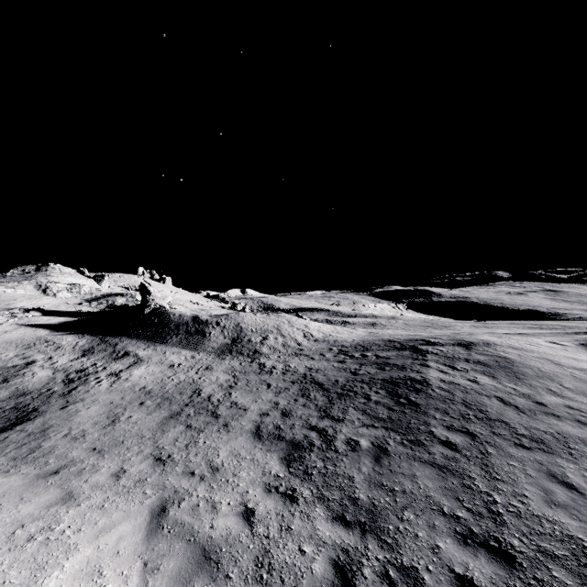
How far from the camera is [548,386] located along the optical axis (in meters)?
12.3

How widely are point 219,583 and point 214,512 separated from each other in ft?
5.27

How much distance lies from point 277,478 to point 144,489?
10.8 feet

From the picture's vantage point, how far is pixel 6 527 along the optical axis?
5.98 m

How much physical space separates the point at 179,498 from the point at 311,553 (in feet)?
11.0

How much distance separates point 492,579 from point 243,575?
410 centimetres

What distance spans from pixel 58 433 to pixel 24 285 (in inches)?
1679

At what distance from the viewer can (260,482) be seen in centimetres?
742

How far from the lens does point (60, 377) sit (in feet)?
60.1

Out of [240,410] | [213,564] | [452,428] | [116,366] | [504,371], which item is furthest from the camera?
[116,366]

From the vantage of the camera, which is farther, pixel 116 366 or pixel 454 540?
pixel 116 366

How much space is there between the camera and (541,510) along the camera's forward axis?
19.9 feet

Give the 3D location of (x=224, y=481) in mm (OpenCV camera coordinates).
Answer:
(-1762, 4796, 7469)

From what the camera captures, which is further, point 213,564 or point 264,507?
point 264,507

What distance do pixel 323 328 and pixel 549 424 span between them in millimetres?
24913

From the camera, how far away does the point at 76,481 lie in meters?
7.68

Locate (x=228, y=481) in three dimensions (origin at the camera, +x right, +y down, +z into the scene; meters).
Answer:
(-1.65, 4.80, 7.50)

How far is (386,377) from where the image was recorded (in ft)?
47.0

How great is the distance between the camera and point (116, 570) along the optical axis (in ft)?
16.7

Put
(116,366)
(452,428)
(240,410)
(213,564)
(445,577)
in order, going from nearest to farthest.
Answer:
1. (445,577)
2. (213,564)
3. (452,428)
4. (240,410)
5. (116,366)

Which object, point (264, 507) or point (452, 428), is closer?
point (264, 507)

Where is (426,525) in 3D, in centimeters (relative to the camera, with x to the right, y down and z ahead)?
(267, 463, 587)

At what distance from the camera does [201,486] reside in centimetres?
730
